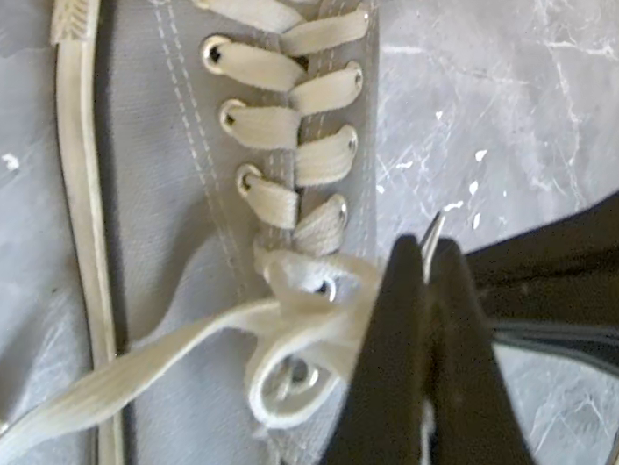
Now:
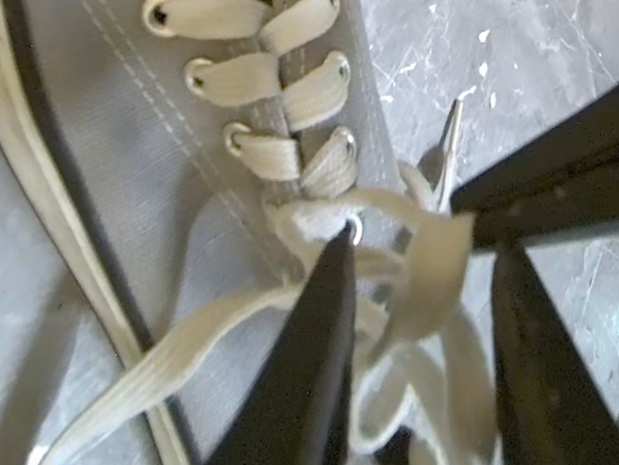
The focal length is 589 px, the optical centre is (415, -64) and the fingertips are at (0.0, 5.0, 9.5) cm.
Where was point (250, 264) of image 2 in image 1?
[227, 300]
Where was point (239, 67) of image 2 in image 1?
[267, 116]
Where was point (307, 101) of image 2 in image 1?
[316, 162]
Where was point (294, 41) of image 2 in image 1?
[317, 106]
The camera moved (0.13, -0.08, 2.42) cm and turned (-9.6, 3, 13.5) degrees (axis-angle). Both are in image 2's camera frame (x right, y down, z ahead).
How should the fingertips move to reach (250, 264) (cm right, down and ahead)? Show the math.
Match in image 1: (227, 300)
Lens distortion: small
Without the rotation = (227, 300) rotated by (9.6, -3, -13.5) degrees = (284, 213)
Disparity in y = 213 − 264 = -51 px
Pixels from centre = 213 − (-64) = 277 px
Depth = (focal length × move down − pixels from centre × move ahead) / disparity = (589 × (-0.08) − 277 × 2.42) / (-51) = (-47.12 − 670.34) / (-51) = -717.46 / (-51) = 14.1 cm
Right of the camera ≈ -4.0 cm
Down from the camera ≈ 7.4 cm
Offset = (right, down, depth) − fingertips = (-4.0, 7.4, 14.1) − (0.0, 5.0, 9.5) = (-4.0, 2.4, 4.6) cm
Is that point where the fingertips would close? no
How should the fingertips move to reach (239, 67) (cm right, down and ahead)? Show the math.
Match in image 1: (267, 116)
Lens distortion: small
Without the rotation = (267, 116) rotated by (9.6, -3, -13.5) degrees = (274, 47)
Disparity in x = 274 − 239 = 35 px
Pixels from centre = 274 − 415 = -141 px
Depth = (focal length × move right − pixels from centre × move ahead) / disparity = (589 × 0.13 − (-141) × 2.42) / 35 = (76.57 − (-341.22)) / 35 = 417.79 / 35 = 11.9 cm
Right of the camera ≈ -3.6 cm
Down from the camera ≈ 2.5 cm
Offset = (right, down, depth) − fingertips = (-3.6, 2.5, 11.9) − (0.0, 5.0, 9.5) = (-3.6, -2.5, 2.4) cm
Is that point where the fingertips would close? no
